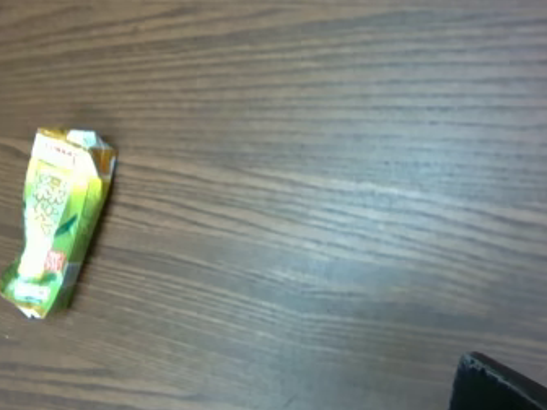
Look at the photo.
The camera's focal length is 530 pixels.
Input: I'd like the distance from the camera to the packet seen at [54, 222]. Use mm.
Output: 359
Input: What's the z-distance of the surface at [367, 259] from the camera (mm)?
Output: 359
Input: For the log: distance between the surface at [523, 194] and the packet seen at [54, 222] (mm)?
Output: 306
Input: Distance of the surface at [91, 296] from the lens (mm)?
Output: 395
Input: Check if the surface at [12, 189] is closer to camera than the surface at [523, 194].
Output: Nope
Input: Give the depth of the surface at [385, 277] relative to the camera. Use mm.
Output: 355
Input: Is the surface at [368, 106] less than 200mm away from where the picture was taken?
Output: Nope
